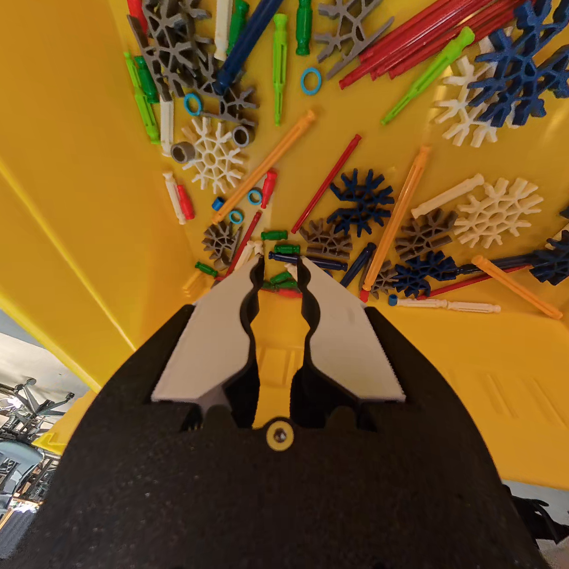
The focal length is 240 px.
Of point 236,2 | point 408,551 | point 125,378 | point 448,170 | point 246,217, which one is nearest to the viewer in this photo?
point 408,551

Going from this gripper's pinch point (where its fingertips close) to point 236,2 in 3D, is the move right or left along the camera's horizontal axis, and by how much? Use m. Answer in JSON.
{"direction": "left", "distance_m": 0.019}

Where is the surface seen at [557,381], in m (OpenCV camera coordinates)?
(0.155, 0.055, 0.135)

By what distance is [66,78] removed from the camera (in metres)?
0.092

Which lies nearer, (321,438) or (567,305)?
(321,438)

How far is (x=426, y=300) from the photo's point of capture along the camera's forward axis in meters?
0.173

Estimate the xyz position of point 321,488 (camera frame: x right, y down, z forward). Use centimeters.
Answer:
(0.7, 3.8, 4.4)

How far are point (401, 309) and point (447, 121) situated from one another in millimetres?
117

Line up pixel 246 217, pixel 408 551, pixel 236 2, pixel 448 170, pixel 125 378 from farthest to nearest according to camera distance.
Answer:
pixel 246 217
pixel 448 170
pixel 236 2
pixel 125 378
pixel 408 551

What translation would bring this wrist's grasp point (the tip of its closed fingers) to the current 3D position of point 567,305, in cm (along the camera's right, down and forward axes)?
(18.7, 2.8, 0.5)

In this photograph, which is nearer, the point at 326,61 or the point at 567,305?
the point at 326,61

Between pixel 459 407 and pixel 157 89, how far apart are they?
0.582 feet

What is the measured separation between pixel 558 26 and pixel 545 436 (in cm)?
16.9

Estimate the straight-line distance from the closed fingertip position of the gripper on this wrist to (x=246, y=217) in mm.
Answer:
39

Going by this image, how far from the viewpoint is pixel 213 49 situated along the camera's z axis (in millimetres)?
107

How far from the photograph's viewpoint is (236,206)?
0.153 m

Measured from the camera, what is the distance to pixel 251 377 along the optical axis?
0.236ft

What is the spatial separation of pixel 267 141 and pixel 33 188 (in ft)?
0.328

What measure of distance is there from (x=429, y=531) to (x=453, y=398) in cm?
3.3

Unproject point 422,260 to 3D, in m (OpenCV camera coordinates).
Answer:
(0.089, -0.015, 0.155)

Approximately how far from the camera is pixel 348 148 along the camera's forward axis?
11.9 cm

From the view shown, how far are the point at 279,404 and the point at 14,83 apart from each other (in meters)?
0.167

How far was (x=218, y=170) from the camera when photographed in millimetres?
139

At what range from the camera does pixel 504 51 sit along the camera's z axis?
0.085m

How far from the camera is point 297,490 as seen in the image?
4.4 cm

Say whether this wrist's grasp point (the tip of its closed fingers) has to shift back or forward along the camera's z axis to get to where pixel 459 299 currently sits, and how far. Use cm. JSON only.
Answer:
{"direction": "forward", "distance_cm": 1.9}

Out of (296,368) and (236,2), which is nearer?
(236,2)
